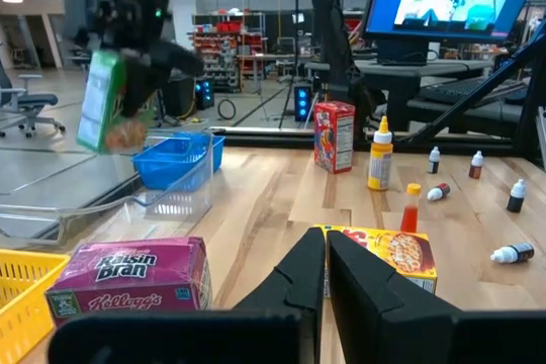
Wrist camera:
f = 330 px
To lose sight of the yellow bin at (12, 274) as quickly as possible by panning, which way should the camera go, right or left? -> right
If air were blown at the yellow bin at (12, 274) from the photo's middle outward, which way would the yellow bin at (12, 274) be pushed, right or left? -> left
